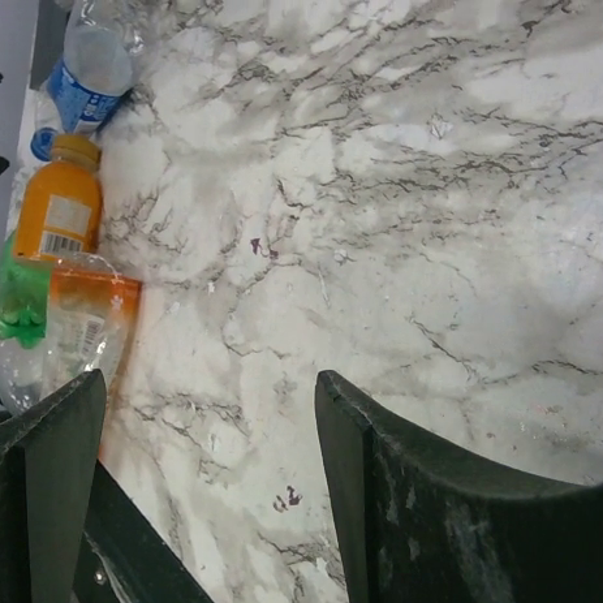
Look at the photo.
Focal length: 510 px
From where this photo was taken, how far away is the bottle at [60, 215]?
42.0 cm
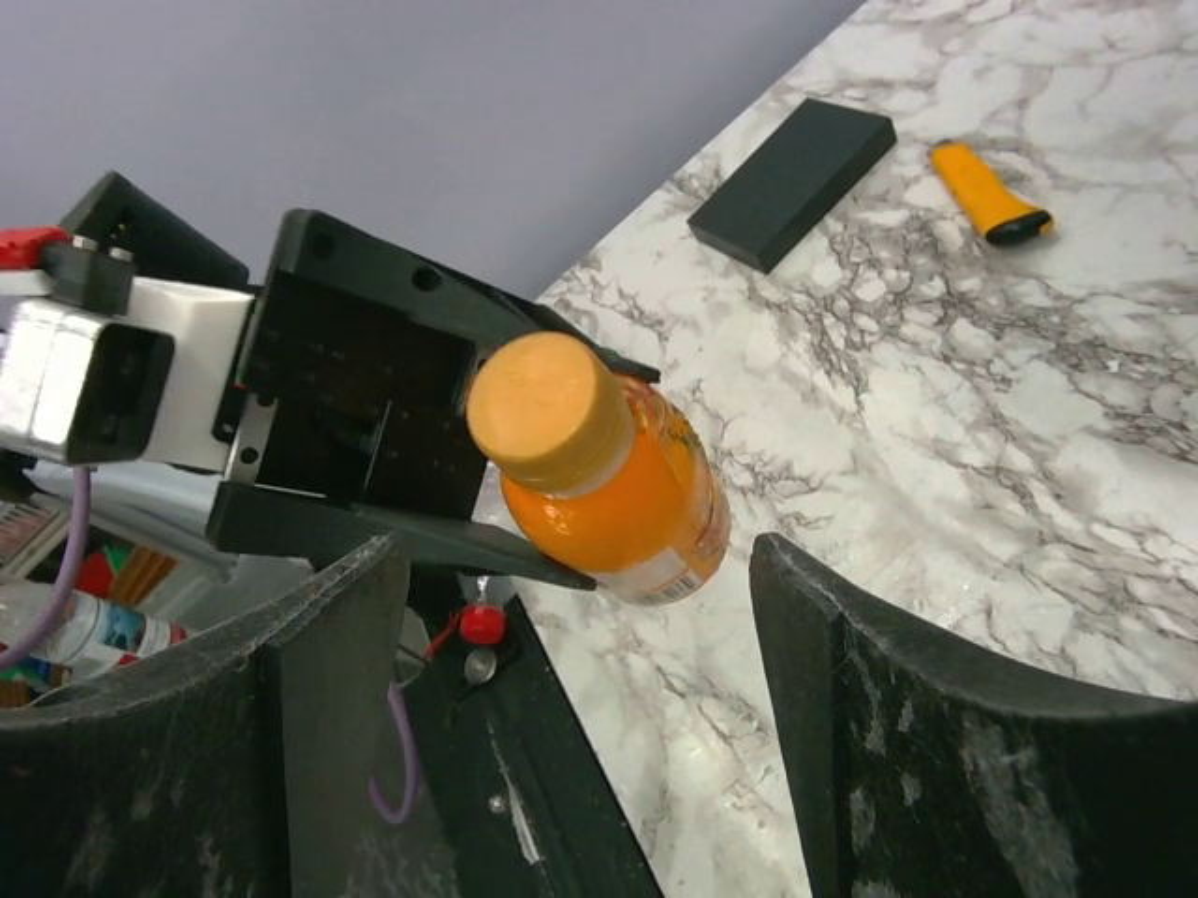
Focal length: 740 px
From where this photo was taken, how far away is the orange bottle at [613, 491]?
20.8 cm
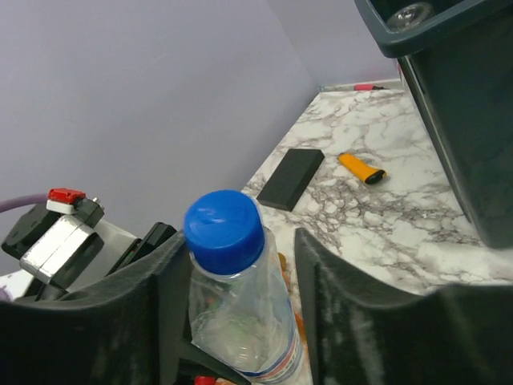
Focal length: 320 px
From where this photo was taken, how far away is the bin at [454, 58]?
21.5 cm
